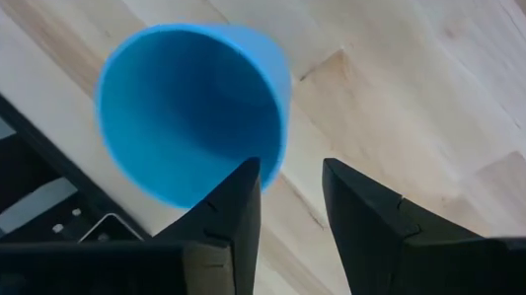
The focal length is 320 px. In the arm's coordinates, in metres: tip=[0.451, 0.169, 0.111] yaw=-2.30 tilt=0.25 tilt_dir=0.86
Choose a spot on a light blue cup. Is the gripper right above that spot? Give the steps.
Light blue cup: pixel (192, 99)
Spot straight below the gripper: (327, 85)
Gap right in the picture ~ -0.075 m
Gap up in the picture ~ -0.003 m
Picture right, in the arm's axes = (cos(yaw), sin(yaw)) = (cos(-2.30), sin(-2.30)) = (-0.666, -0.746)
Picture up, in the arm's axes = (-sin(yaw), cos(yaw)) = (0.746, -0.666)
Move = gap right * picture right + gap up * picture up = -0.075 * (-0.666, -0.746) + (-0.003) * (0.746, -0.666) = (0.048, 0.058) m
Target = tip + move = (0.451, 0.169) + (0.048, 0.058) = (0.499, 0.227) m
Length of the move = sqrt(0.048**2 + 0.058**2) = 0.075 m
Lined up (within 0.02 m)? 0.075 >= 0.02, so no
